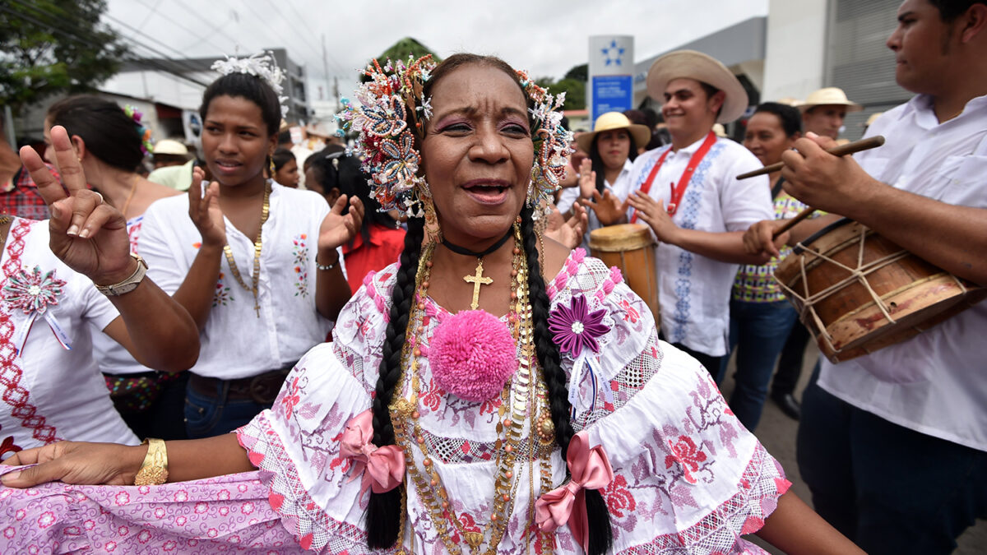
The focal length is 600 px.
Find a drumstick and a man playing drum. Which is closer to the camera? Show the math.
Drumstick: pixel (832, 151), depth ≈ 105.4 cm
Man playing drum: pixel (694, 201), depth ≈ 170.2 cm
Comparison: 105.4 < 170.2
Answer: drumstick
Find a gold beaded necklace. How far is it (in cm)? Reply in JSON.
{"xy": [256, 252], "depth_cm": 133.3}
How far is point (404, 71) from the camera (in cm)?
89.8
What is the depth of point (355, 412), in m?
0.887
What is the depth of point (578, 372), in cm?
82.1
